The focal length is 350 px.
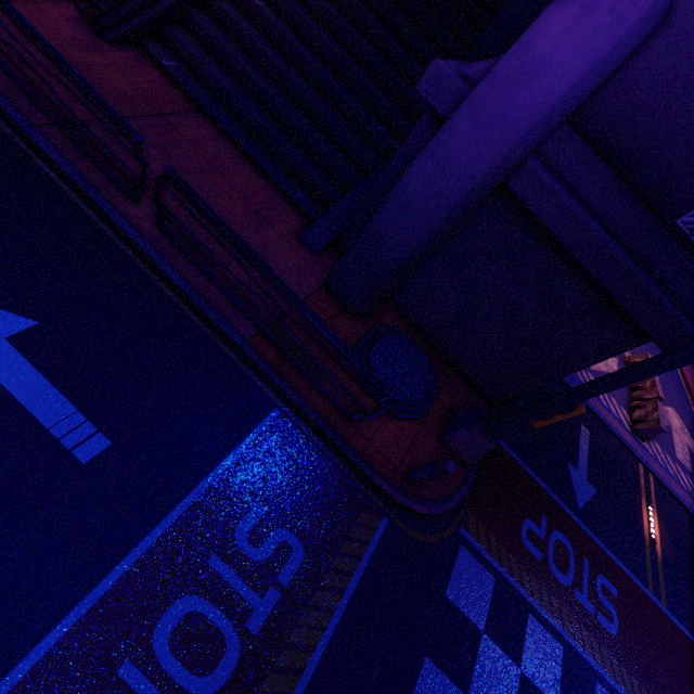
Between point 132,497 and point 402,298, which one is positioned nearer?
point 132,497

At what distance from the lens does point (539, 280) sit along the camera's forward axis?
6.35 m

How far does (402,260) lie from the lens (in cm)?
612

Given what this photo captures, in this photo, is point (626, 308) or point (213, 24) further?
point (213, 24)

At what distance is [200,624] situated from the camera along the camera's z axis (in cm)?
405

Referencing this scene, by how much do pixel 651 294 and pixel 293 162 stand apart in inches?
298

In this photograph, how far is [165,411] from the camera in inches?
194

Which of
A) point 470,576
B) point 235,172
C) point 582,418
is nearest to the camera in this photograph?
point 470,576

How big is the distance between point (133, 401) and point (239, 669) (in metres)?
3.52

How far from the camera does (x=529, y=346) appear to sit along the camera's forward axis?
7.12 metres

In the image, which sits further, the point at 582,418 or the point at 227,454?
the point at 582,418

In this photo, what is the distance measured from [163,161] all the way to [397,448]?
23.5ft

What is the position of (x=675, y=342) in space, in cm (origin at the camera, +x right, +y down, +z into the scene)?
(523, -8, 553)

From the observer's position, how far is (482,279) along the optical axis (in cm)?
689

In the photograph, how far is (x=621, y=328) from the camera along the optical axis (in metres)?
6.07

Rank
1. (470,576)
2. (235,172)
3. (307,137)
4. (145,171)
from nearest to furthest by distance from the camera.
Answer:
(145,171) < (470,576) < (235,172) < (307,137)

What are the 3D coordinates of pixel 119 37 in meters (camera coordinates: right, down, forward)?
(-5.03, -6.85, 7.68)

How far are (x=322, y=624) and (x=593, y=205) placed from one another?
7.30m

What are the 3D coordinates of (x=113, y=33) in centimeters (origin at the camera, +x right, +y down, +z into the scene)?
(-512, -687, 760)

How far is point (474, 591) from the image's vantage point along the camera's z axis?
6.07 metres

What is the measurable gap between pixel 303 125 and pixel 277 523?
28.2 feet

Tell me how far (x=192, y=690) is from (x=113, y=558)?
1.65m

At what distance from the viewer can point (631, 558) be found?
28.6 ft
